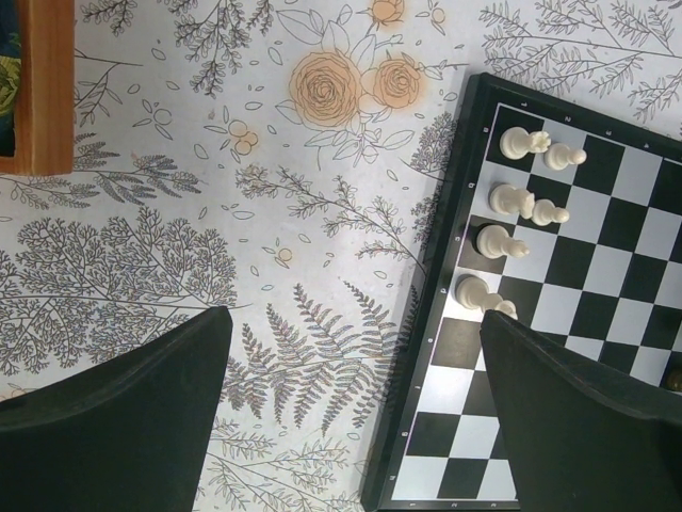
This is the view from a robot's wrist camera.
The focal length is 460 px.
Operator: how far left-right is the board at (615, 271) relative to the hand
Spell it out.
Robot: Right by seventeen centimetres.
Operator: How much farther forward along the tool axis is the board than the fingertips? Spell it out.
Robot: Eleven centimetres.
Operator: how far do I still have to push forward to be even with the small cream pawn at (496, 244)
Spell it out.
Robot: Ten centimetres.
Operator: left or right for the small cream pawn at (496, 244)
Robot: Right.
